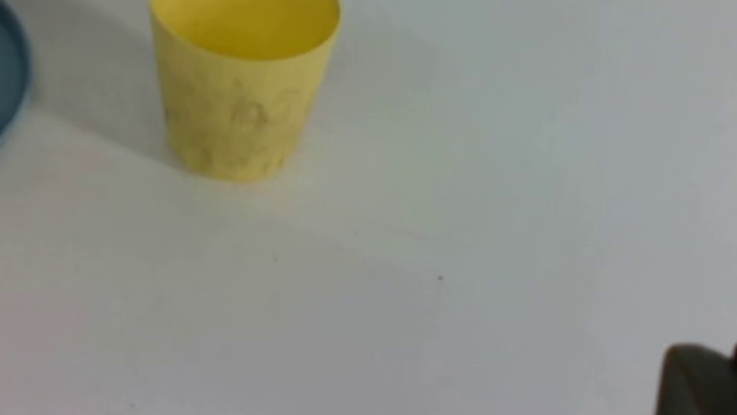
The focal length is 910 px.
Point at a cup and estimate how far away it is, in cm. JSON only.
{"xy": [247, 18], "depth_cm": 40.1}
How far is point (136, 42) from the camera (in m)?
0.453
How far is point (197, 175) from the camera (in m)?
0.402
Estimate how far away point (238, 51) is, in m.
0.410
